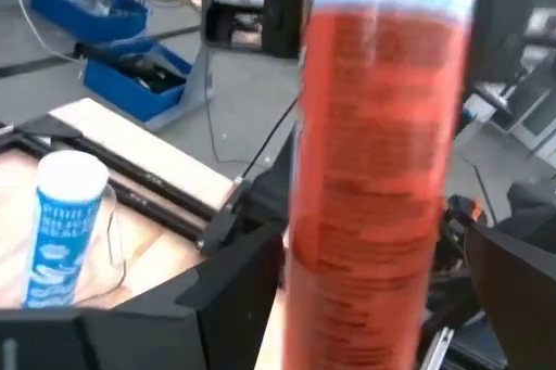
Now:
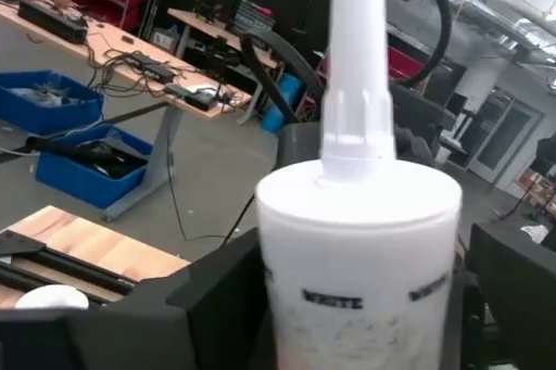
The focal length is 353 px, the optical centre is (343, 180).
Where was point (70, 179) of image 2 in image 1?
[114, 89]
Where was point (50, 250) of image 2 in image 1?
[87, 139]
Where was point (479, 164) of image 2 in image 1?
[523, 129]
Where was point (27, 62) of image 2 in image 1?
out of view
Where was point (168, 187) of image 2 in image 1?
[205, 109]
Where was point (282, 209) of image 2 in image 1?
moved
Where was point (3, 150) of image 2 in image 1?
[55, 53]
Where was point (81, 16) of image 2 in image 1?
out of view
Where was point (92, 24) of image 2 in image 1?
out of view
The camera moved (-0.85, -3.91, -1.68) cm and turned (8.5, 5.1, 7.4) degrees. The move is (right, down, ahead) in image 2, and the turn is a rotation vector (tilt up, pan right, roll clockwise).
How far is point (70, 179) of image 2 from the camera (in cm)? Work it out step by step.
Match in image 1: (114, 89)
Lens distortion: small
Without the rotation = (114, 89) rotated by (-8.5, -5.1, -7.4) degrees = (65, 172)
Parallax in y = 172 − 179 = -7 px, too small to triangulate
Depth by eye ≈ 181.6 cm
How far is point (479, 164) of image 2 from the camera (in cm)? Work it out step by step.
Match in image 1: (523, 129)
Lens distortion: small
Without the rotation = (523, 129) rotated by (-8.5, -5.1, -7.4) degrees = (479, 163)
Parallax in y = 163 − 164 = -1 px, too small to triangulate
Depth by eye ≈ 507.2 cm
